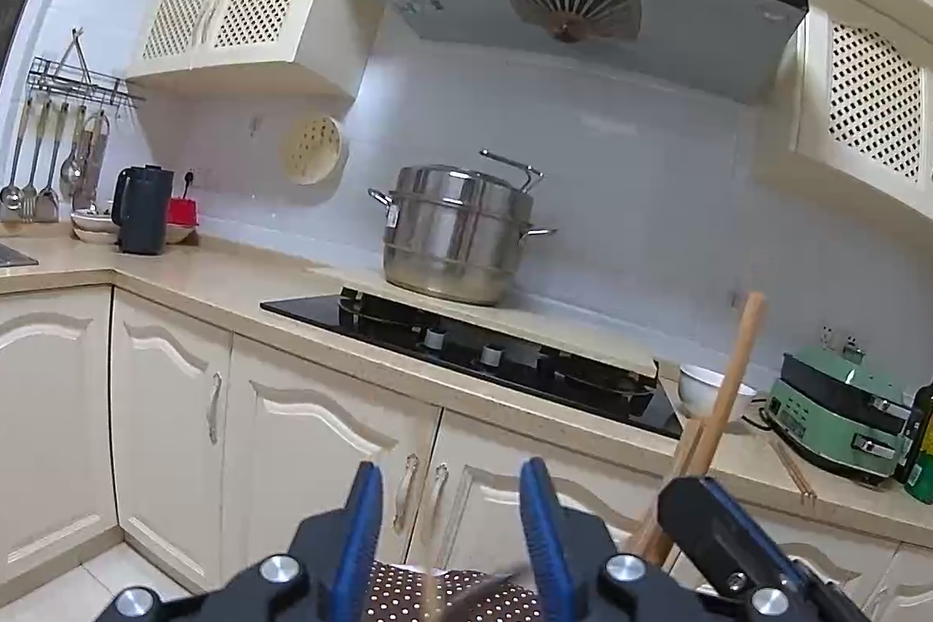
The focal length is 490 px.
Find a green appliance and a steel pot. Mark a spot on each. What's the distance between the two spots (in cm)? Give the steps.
Green appliance: at (841, 414), depth ~ 63.3 cm
Steel pot: at (454, 233), depth ~ 88.1 cm
Difference in the image plane ~ 73.1 cm
Depth difference = 88.1 - 63.3 = 24.8 cm
Total distance = sqrt(difference in the image plane**2 + depth difference**2) = sqrt(73.1**2 + 24.8**2) = 77.2 cm
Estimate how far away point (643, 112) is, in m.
1.039
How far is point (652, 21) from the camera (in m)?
0.771
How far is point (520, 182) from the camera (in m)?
1.020
